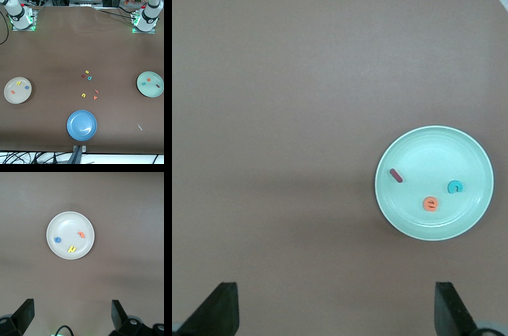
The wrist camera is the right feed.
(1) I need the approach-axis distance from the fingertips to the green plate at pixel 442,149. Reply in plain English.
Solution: I'd say 41.1 centimeters.
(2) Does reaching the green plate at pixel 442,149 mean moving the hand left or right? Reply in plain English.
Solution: That's right.
